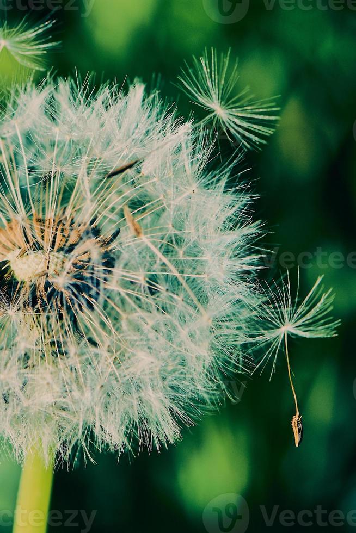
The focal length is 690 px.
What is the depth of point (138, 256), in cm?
6.1
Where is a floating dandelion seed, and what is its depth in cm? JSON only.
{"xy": [294, 326], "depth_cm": 6.7}
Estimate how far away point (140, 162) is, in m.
0.06
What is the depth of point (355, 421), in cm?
9.3
